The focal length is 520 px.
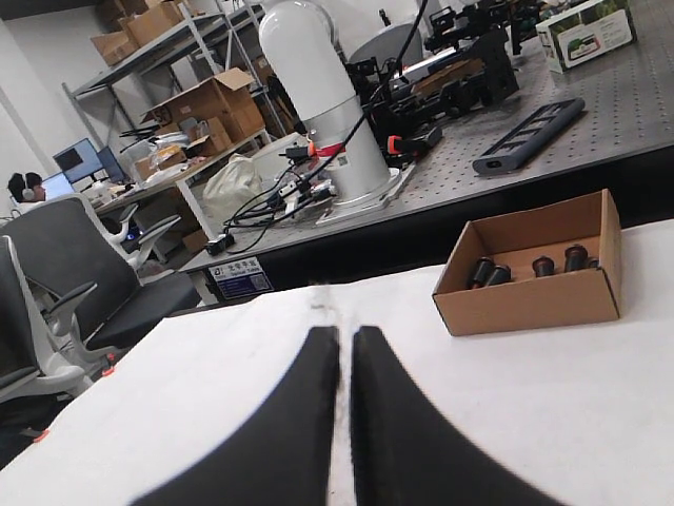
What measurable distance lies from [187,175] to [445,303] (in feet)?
10.55

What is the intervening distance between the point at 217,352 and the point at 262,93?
352.8 centimetres

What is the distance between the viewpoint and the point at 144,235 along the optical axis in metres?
2.82

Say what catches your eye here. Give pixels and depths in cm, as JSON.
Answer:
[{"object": "box", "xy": [527, 300], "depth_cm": 44.6}]

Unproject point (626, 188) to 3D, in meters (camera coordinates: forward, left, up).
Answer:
(0.576, -0.315, 0.047)

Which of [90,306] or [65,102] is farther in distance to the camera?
[65,102]

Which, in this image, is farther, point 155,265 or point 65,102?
point 65,102

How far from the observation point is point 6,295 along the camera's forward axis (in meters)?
1.68

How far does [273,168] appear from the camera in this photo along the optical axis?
3572 mm

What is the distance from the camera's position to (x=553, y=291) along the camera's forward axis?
43.0cm

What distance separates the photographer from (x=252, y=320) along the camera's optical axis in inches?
29.69

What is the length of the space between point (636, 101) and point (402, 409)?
74.6cm

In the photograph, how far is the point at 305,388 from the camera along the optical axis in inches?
3.52

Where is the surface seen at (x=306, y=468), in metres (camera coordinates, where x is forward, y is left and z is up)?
(0.067, 0.005, -0.031)

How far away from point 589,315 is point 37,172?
15.348ft

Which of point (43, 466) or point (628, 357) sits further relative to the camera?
point (43, 466)

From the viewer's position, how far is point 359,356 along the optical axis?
101 millimetres

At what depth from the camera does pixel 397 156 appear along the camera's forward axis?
0.94m
